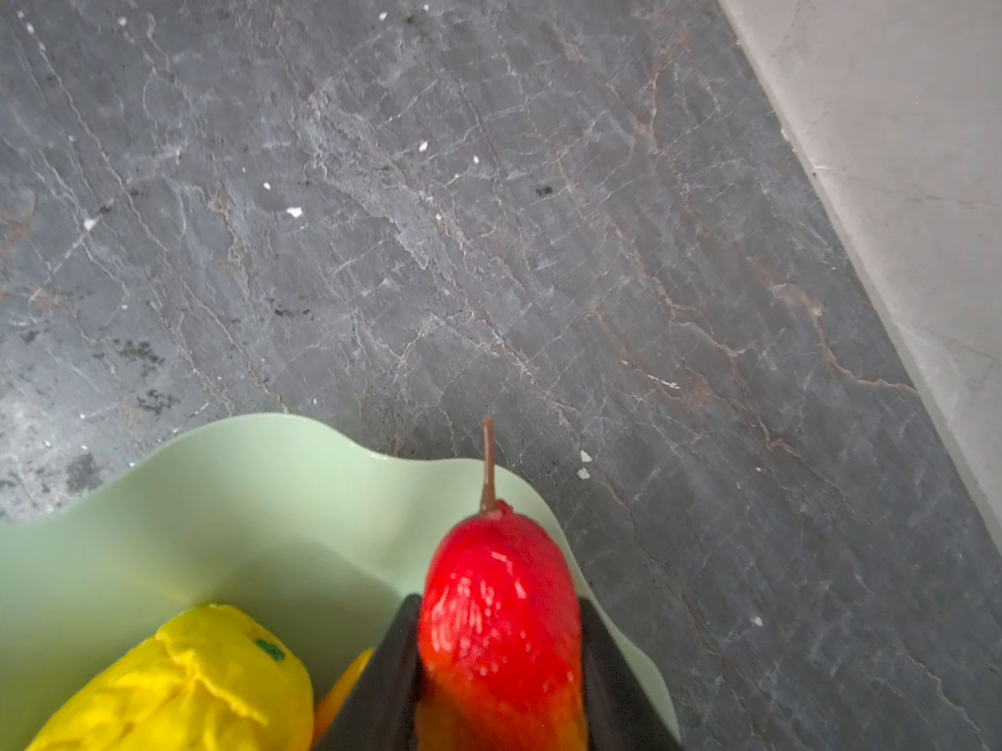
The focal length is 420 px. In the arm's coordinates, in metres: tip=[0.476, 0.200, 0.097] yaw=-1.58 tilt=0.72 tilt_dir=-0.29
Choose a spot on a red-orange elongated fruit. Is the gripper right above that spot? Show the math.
Red-orange elongated fruit: pixel (502, 571)
Spot straight below the gripper: (503, 613)
Error right in the image ≈ -0.006 m
Error up in the image ≈ 0.014 m
Image right, in the arm's axes = (cos(yaw), sin(yaw)) = (cos(-1.58), sin(-1.58)) = (-0.009, -1.000)
Image up, in the arm's axes = (-sin(yaw), cos(yaw)) = (1.000, -0.009)
Move = error right · image right + error up · image up = -0.006 · (-0.009, -1.000) + 0.014 · (1.000, -0.009) = (0.014, 0.006) m
Target = tip + move = (0.476, 0.200) + (0.014, 0.006) = (0.490, 0.206) m
Length of the move = √(0.014² + 0.006²) = 0.015 m
Lined up (within 0.02 m)? 0.015 < 0.02, so yes
